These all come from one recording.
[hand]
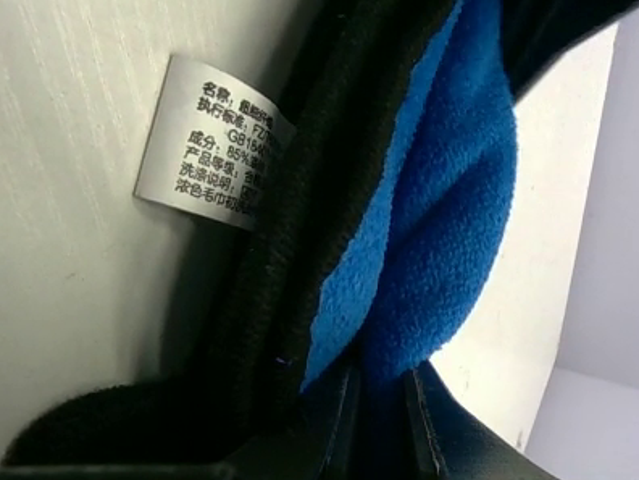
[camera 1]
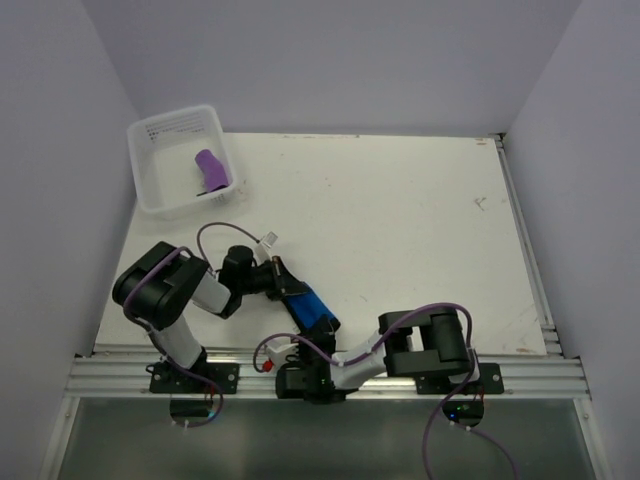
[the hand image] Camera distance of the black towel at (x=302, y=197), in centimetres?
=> I'd say 10.7 cm.
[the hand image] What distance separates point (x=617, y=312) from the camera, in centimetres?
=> Looks like 81.3 cm.
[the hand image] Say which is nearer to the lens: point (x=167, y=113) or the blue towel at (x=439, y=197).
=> The closer one is point (x=167, y=113).
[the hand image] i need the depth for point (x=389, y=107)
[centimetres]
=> Its depth is about 11.0 cm.
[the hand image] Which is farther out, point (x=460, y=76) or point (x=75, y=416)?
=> My answer is point (x=460, y=76).
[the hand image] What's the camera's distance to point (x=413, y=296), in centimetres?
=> I'd estimate 12.6 cm.
